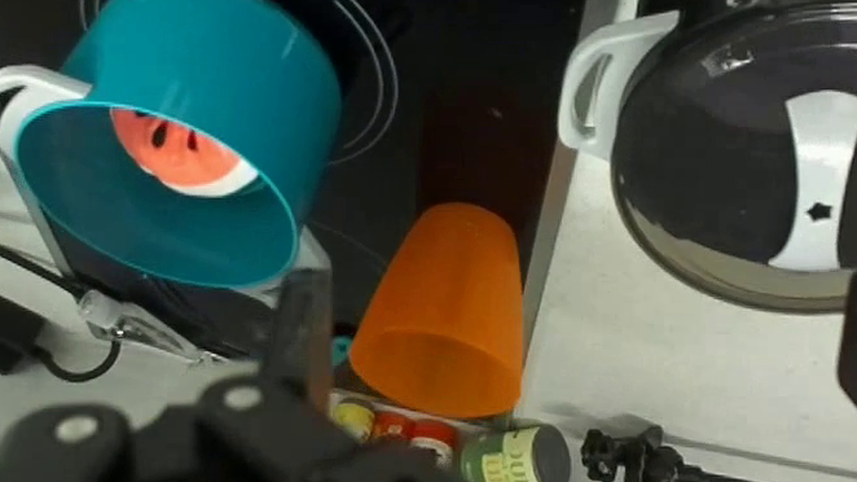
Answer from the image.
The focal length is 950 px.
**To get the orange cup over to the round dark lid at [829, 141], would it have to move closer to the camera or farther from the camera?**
closer

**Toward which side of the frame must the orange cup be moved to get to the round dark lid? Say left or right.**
right

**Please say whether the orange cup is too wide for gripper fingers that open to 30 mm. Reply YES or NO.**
YES

